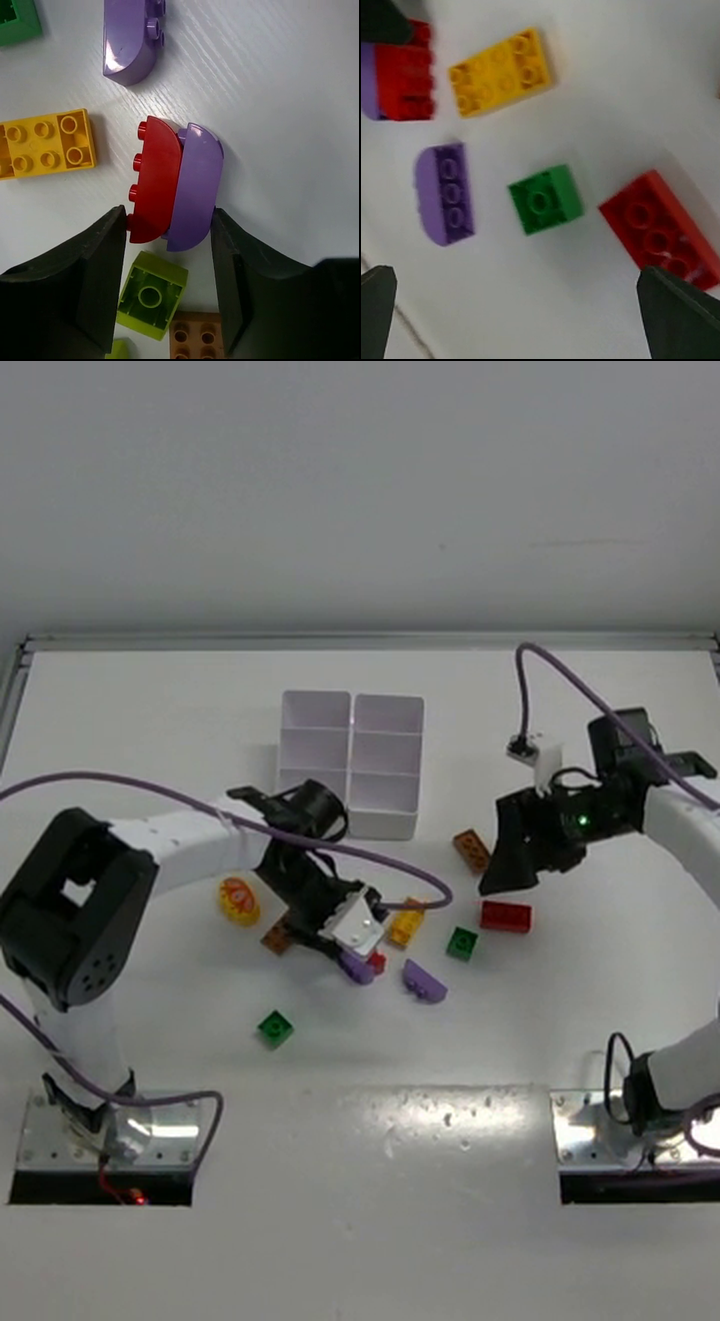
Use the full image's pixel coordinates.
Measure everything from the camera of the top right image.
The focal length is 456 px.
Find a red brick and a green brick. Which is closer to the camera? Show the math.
Red brick: pixel (662, 227), depth ~ 22.3 cm
Green brick: pixel (546, 198), depth ~ 25.3 cm
Depths: 22.3 < 25.3
Closer: red brick
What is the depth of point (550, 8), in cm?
25.1
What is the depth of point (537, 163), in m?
0.275
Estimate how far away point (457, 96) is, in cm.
27.1
